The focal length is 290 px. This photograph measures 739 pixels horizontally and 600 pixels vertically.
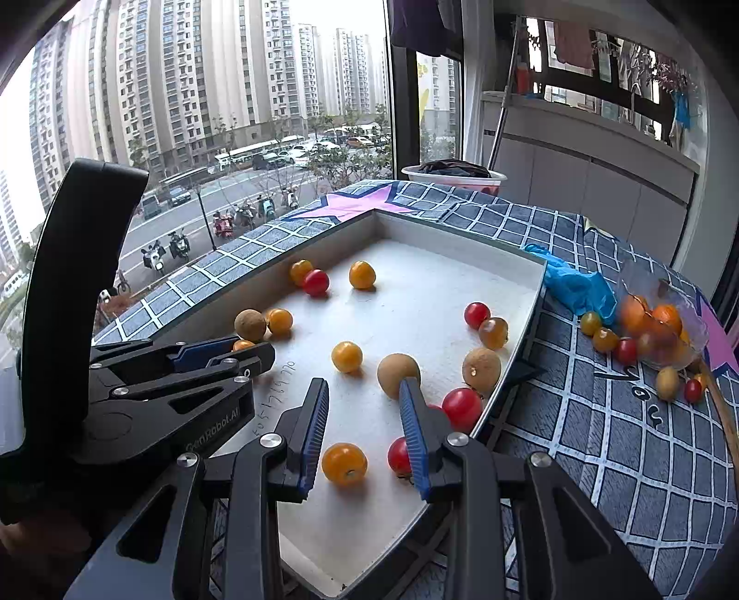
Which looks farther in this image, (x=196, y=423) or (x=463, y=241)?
(x=463, y=241)

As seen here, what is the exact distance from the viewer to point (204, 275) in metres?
0.300

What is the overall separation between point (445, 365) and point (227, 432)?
0.450 feet

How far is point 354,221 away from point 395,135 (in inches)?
38.24

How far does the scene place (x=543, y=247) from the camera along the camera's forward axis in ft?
1.030

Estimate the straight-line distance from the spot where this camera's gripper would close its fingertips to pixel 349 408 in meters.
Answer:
0.036

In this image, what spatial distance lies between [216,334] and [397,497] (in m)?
0.185

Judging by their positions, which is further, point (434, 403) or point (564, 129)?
point (564, 129)

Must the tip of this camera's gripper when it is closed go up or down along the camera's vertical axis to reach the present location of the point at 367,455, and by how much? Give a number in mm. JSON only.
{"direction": "down", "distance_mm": 36}

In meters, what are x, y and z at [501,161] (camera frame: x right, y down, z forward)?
(0.694, -0.774, 1.144)

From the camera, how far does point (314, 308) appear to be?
233mm

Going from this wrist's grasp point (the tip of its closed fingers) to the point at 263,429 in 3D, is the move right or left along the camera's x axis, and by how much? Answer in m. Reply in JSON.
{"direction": "left", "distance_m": 0.058}

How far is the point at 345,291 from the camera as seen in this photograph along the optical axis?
24.9 cm

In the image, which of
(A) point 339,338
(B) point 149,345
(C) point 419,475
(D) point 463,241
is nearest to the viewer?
(C) point 419,475

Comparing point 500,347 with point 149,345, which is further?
point 500,347

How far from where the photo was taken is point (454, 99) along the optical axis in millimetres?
1158

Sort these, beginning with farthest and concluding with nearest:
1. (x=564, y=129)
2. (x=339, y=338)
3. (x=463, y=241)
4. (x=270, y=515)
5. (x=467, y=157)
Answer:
(x=467, y=157)
(x=564, y=129)
(x=463, y=241)
(x=339, y=338)
(x=270, y=515)

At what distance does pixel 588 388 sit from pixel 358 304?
194 mm

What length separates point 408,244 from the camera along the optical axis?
31.3 centimetres

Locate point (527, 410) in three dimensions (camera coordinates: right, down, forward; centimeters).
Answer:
(10.3, 5.9, 14.9)

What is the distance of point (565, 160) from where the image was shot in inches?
36.07

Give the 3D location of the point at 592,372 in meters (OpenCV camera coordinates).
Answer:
(0.175, 0.043, 0.161)

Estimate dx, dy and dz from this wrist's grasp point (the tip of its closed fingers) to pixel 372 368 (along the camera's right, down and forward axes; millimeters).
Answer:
(6, -3, 53)

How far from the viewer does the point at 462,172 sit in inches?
32.95

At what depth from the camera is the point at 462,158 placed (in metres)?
1.326

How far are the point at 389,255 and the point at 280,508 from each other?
0.251 m

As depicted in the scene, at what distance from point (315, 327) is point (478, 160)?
1471 millimetres
